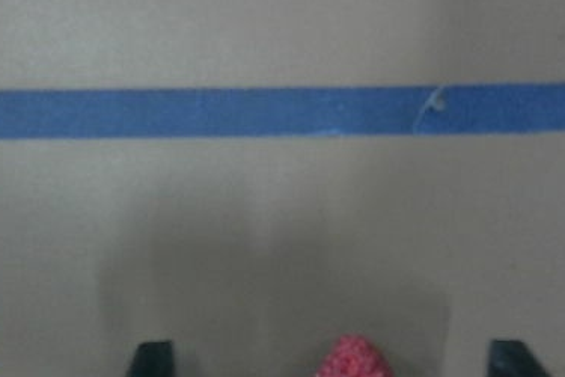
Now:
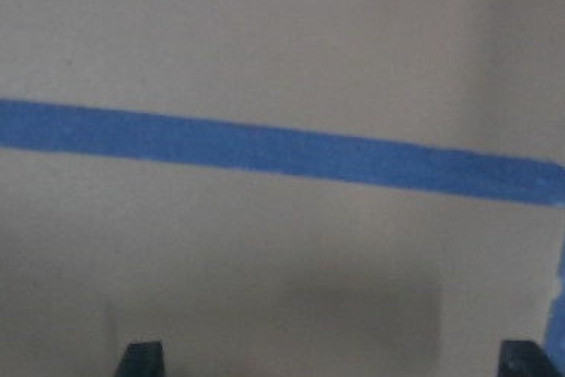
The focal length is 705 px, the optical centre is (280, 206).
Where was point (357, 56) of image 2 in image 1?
out of view
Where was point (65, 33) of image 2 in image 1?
[559, 7]
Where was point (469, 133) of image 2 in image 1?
out of view
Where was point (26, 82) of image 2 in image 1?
[516, 63]
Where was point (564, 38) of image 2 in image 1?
out of view
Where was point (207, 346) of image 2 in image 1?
out of view
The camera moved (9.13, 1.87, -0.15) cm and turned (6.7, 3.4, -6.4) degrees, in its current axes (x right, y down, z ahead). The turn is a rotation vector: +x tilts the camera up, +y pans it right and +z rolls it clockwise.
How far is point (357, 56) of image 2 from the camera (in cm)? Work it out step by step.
Same point in image 1: out of view, so can't triangulate
Depth by eye: about 14.5 cm
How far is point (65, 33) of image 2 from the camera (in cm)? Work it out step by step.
Same point in image 1: (559, 7)
Lens distortion: small
Without the rotation = (559, 7) rotated by (-6.7, -3.4, 6.4) degrees = (521, 125)
Disparity in x = 521 - 65 = 456 px
Pixels from centre = 521 - 280 = 241 px
Depth = (focal length * move right - pixels from centre * move ahead) / disparity = (705 * 9.13 - 241 * (-0.15)) / 456 = (6436.65 - (-36.15)) / 456 = 6472.8 / 456 = 14.2 cm
